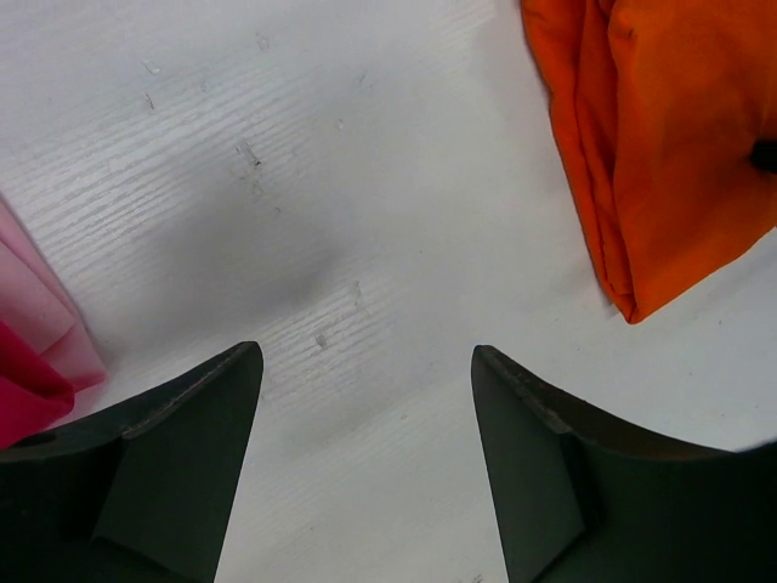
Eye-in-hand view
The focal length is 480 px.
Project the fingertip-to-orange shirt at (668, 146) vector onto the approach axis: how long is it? 12.6 cm
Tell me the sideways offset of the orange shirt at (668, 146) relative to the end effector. right 14.6 cm
